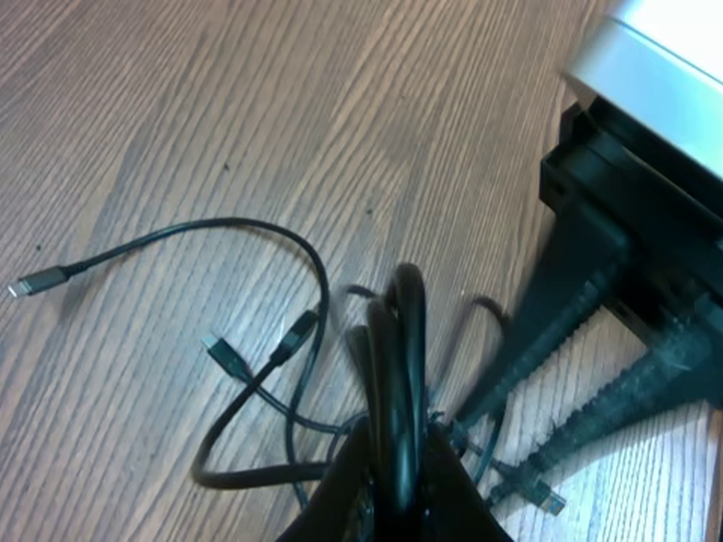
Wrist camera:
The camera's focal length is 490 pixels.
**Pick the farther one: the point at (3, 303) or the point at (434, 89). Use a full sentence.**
Given the point at (3, 303) and the point at (434, 89), the farther one from the lens is the point at (434, 89).

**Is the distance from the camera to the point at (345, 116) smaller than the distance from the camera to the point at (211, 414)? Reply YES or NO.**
NO

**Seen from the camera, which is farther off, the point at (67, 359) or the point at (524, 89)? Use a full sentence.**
Comparing the point at (67, 359) with the point at (524, 89), the object at greater depth is the point at (524, 89).

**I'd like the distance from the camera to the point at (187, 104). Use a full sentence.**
The camera is separated from the point at (187, 104) by 37.6 cm.

